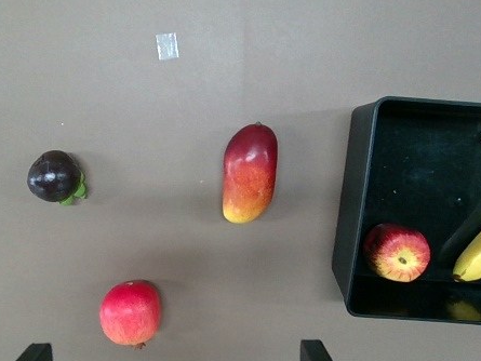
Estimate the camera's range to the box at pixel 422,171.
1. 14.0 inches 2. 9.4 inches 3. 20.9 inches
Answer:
3. 20.9 inches
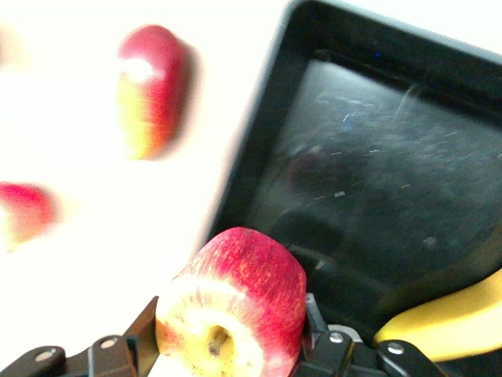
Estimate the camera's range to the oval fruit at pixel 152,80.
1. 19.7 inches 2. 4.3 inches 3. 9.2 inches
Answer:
3. 9.2 inches
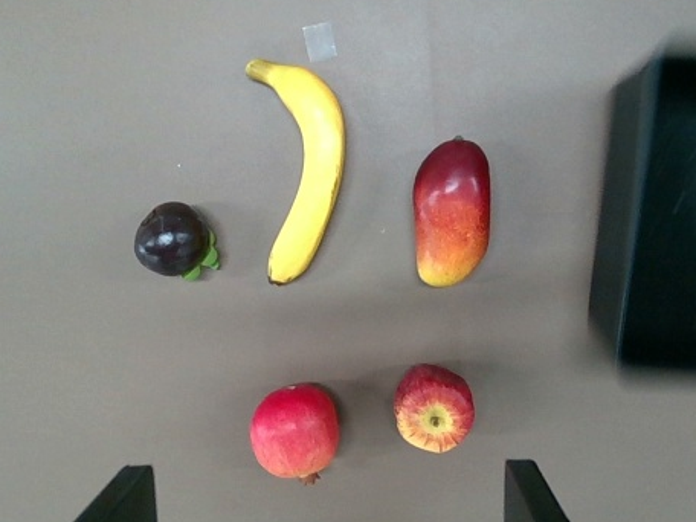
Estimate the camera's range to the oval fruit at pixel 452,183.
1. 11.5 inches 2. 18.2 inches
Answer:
2. 18.2 inches
